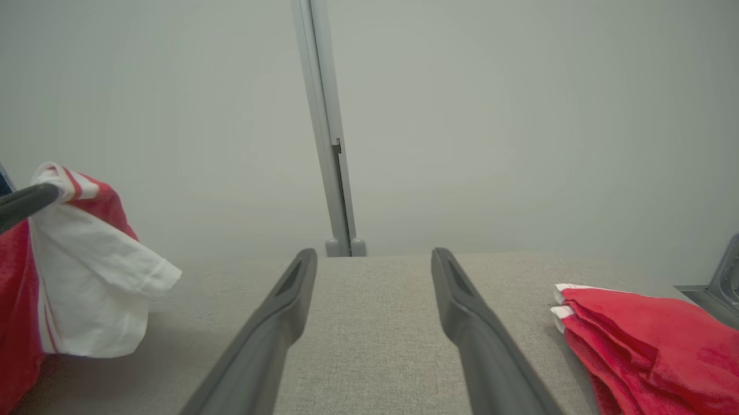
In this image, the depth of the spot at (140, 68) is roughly 25 in.
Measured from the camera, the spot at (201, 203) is 30 in away.
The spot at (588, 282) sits 13 in from the camera.
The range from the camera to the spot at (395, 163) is 26 in.
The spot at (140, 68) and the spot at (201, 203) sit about 13 in from each other.
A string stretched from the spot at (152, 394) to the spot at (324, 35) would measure 25 in.
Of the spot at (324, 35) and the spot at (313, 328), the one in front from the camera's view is the spot at (313, 328).
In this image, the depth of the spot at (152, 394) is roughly 10 in.
